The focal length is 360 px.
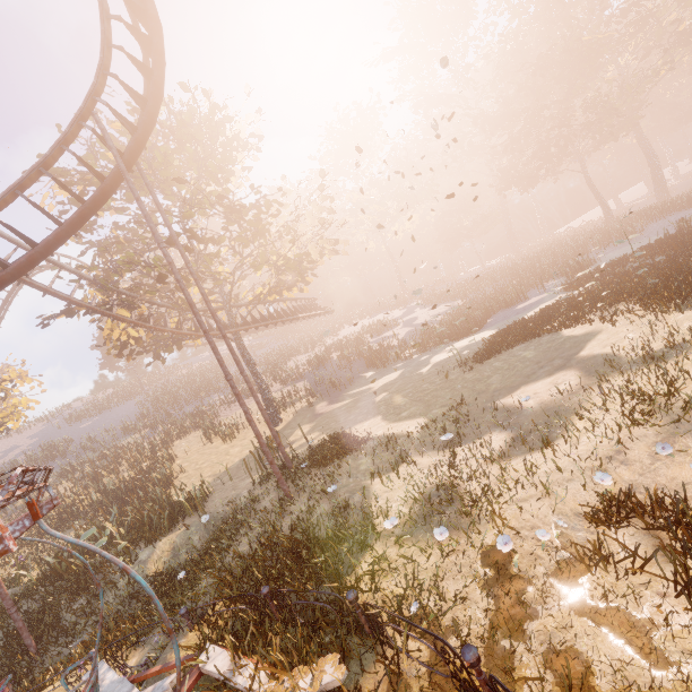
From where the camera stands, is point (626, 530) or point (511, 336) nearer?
point (626, 530)

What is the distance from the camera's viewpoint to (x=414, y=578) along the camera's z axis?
532cm

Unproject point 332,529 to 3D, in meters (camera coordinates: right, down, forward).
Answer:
(-0.26, 3.74, 7.35)

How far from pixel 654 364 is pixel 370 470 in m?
7.04

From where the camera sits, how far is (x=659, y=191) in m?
45.3

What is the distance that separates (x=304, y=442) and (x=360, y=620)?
39.2 ft

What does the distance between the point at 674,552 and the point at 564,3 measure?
177 ft

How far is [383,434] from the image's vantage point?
11.2 meters

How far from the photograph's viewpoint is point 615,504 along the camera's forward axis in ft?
17.1

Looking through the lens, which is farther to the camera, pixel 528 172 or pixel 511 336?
pixel 528 172

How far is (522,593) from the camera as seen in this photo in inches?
179

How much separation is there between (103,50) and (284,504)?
1312 centimetres

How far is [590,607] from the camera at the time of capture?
3976 millimetres

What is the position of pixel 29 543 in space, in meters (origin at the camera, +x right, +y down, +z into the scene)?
(-17.04, 10.66, 19.75)

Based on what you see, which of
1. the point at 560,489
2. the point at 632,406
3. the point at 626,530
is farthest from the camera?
the point at 632,406

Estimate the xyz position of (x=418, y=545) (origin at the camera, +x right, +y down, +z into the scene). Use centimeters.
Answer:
(126, 345, 621)

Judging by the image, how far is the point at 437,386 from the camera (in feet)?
47.5

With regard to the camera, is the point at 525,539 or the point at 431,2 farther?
the point at 431,2

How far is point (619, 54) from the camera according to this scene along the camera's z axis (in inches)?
1546

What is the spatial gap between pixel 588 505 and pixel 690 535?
1370mm

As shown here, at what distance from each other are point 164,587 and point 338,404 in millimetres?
12651

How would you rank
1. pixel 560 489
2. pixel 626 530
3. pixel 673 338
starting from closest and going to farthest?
1. pixel 626 530
2. pixel 560 489
3. pixel 673 338

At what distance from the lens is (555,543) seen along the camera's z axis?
5194mm
